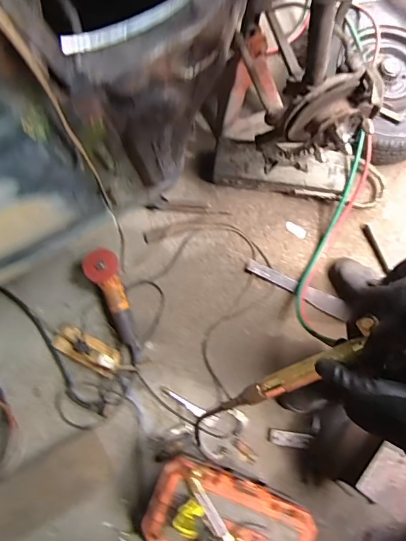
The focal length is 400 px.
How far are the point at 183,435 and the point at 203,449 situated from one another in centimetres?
6.9

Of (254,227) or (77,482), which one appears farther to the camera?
(254,227)

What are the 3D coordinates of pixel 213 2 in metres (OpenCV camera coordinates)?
(0.011, -0.282, 0.418)

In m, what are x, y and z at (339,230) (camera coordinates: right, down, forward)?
(0.448, -0.131, 1.305)

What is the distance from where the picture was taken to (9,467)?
112.3 centimetres

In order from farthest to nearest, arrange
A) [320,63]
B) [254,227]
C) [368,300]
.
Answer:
[254,227] → [320,63] → [368,300]

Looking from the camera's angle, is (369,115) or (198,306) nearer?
(369,115)

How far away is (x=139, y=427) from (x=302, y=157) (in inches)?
37.03

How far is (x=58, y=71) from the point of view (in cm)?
40.2

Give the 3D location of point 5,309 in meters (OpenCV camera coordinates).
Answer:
(-0.591, 0.116, 1.194)

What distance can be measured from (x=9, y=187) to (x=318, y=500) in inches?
46.31

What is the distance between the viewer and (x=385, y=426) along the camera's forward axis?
397 mm

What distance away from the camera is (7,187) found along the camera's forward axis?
1.331 ft

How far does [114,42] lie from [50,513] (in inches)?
45.57

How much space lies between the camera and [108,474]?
1130 millimetres

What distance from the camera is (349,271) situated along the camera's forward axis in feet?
4.05

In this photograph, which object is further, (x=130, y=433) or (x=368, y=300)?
(x=130, y=433)

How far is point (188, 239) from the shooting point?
4.198 feet

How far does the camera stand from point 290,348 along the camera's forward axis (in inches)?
47.69

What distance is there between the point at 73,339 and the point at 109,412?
23.7 centimetres

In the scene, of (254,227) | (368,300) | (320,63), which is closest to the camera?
(368,300)

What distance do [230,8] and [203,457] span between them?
1.07 metres

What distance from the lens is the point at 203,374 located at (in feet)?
3.90
